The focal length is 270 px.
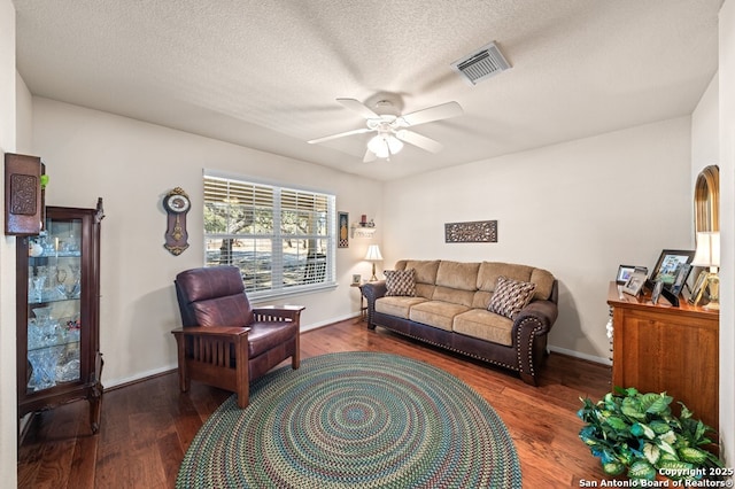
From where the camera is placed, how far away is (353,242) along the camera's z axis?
457cm

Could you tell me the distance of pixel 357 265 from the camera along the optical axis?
466 cm

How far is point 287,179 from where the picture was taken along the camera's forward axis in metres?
3.71

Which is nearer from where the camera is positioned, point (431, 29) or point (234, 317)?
point (431, 29)

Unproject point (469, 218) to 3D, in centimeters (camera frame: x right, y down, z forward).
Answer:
(147, -37, 399)

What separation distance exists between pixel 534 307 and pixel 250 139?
346 cm

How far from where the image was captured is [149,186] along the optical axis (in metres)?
2.64

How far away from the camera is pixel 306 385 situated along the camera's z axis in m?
2.46

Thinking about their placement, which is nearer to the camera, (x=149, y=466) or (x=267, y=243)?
(x=149, y=466)

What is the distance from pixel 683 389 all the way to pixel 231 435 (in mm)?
2778

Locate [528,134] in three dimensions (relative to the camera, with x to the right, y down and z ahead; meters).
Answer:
(1.71, -1.16, 2.91)

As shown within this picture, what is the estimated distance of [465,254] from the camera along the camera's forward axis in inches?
159

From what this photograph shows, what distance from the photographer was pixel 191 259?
2902mm

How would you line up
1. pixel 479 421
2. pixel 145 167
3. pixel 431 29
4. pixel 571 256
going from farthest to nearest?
pixel 571 256, pixel 145 167, pixel 479 421, pixel 431 29

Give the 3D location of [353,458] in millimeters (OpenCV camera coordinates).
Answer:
(-86, 1283, 1646)

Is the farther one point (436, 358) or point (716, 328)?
point (436, 358)

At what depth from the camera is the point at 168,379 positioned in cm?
262

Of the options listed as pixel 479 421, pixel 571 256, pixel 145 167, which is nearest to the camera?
pixel 479 421

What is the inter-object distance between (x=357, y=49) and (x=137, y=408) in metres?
3.04

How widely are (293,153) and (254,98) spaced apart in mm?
1373

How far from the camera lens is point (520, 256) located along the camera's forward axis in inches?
138

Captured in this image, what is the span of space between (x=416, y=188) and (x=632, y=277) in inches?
120

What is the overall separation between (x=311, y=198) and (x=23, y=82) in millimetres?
2699
